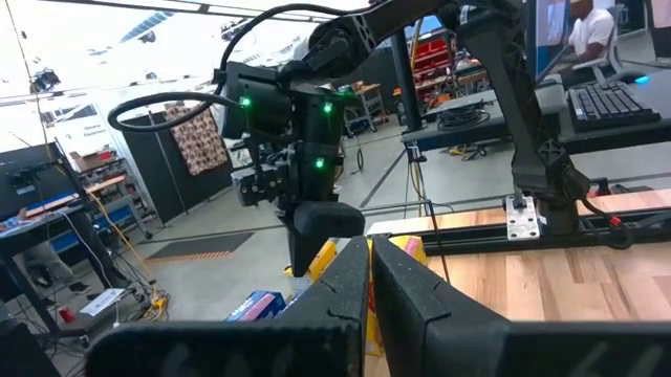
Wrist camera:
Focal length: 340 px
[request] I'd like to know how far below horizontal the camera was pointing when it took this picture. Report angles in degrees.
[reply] 18°
